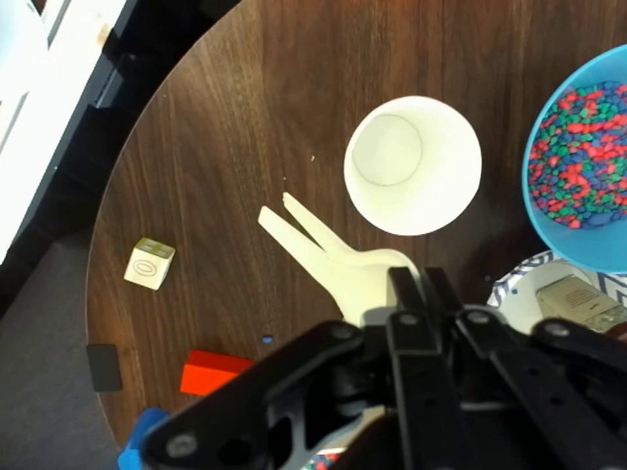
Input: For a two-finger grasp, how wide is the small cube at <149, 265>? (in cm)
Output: Close to 3.3 cm.
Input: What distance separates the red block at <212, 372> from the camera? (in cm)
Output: 44.3 cm or so.
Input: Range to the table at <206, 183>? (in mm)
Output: Roughly 417 mm.
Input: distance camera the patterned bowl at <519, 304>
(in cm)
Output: I'd say 45.8 cm.
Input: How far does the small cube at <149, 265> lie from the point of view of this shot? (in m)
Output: Maybe 0.405 m.
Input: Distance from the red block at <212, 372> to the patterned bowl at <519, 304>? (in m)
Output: Roughly 0.296 m.
